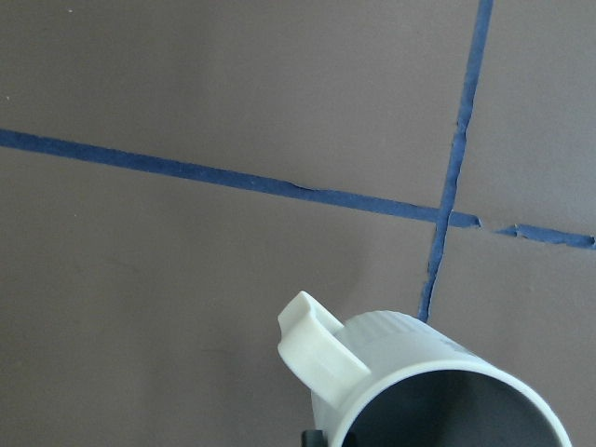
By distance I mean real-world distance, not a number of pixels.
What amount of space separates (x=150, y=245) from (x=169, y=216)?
0.072 feet

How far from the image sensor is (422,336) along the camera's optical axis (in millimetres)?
178

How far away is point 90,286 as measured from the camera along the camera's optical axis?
272mm

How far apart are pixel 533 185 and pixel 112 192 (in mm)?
286

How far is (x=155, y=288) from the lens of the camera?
10.95 inches

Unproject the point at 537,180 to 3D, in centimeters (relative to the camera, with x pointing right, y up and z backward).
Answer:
(17.2, 3.3, -31.0)

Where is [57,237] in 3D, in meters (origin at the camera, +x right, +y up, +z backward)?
(-0.148, -0.007, -0.265)

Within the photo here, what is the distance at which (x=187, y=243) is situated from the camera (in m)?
0.277

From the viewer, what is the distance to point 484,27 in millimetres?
288

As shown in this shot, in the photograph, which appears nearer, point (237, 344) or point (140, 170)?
point (140, 170)

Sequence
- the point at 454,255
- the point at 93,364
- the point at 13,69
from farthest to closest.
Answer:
the point at 454,255
the point at 93,364
the point at 13,69

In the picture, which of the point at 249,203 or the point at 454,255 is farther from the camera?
the point at 454,255

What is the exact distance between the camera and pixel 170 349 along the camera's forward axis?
285mm

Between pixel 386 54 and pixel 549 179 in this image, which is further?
pixel 549 179

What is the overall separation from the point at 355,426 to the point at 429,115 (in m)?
0.201

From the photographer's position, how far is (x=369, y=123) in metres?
0.285

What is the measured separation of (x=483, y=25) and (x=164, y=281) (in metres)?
0.270

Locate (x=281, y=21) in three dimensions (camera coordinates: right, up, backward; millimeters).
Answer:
(-10, 126, -268)

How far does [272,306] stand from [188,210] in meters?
0.084

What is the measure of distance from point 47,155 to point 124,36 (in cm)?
8.4

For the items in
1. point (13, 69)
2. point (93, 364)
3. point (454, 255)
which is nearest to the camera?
point (13, 69)

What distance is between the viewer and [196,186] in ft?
0.898

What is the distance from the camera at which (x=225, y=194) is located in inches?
10.91
